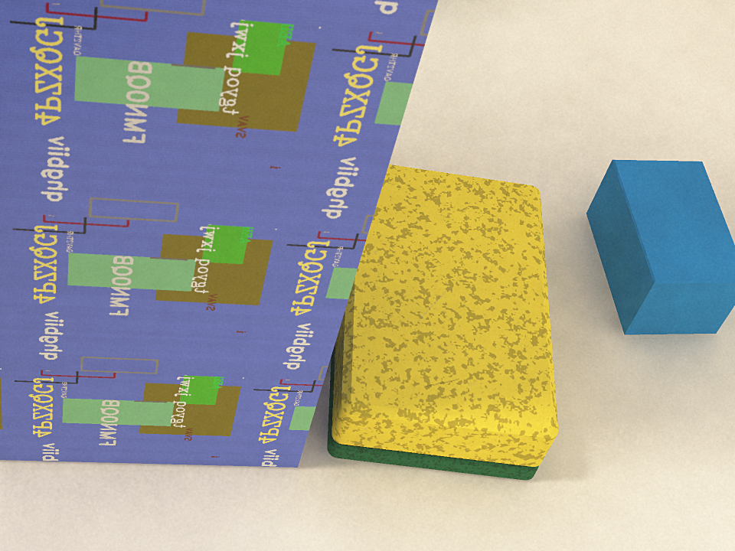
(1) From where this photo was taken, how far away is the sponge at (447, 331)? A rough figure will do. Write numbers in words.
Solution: thirty-six centimetres
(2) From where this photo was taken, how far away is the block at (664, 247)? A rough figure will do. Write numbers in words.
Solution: thirty-nine centimetres
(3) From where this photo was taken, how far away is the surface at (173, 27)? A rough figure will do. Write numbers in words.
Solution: twenty-three centimetres
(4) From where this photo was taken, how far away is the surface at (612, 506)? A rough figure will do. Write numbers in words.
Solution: thirty-six centimetres
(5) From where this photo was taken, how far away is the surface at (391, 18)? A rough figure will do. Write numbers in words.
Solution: twenty-three centimetres
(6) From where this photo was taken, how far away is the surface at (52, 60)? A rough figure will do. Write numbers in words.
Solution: twenty-four centimetres
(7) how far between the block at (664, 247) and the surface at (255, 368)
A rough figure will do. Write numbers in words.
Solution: fourteen centimetres
